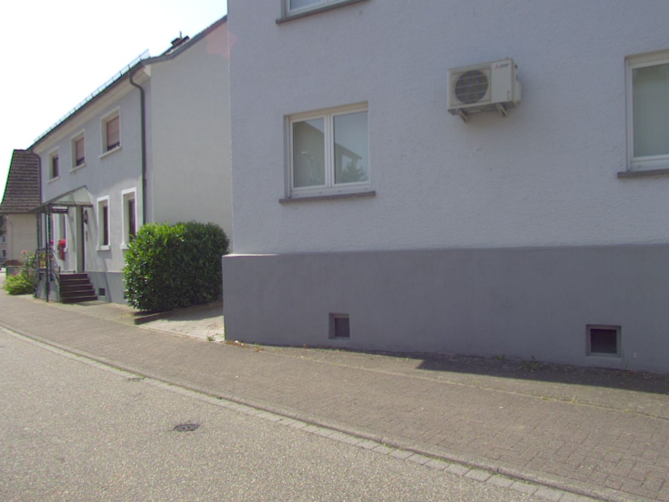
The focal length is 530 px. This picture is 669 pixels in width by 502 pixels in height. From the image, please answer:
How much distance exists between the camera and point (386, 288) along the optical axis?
7390 mm

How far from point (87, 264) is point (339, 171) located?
12.6 m

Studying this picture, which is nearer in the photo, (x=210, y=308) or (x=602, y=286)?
(x=602, y=286)

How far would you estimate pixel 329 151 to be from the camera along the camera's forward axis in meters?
8.09

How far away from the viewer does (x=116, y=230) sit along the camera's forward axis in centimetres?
1555

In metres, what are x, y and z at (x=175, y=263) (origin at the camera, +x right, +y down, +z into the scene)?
(-3.69, 0.29, 12.30)

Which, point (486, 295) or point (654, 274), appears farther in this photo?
point (486, 295)

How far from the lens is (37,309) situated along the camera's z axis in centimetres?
1513

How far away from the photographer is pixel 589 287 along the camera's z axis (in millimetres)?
6203

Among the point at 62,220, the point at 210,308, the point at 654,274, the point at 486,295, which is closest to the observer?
the point at 654,274

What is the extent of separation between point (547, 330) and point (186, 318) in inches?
312

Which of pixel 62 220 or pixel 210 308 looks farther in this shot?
pixel 62 220

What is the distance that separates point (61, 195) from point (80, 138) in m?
2.69

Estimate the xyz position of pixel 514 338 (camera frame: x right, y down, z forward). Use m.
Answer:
(2.23, 1.05, 6.56)

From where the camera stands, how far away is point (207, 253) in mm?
13301

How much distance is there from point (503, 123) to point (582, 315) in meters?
2.49

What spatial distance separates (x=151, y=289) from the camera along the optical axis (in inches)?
473

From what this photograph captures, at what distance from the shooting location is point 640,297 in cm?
593

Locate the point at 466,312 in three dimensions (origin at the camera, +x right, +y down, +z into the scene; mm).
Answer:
(1718, 777, 6884)

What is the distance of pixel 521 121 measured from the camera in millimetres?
6670

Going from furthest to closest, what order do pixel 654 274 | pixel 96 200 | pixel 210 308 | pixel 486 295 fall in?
1. pixel 96 200
2. pixel 210 308
3. pixel 486 295
4. pixel 654 274

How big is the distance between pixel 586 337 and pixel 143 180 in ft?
37.0

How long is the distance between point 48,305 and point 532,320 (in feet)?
49.1
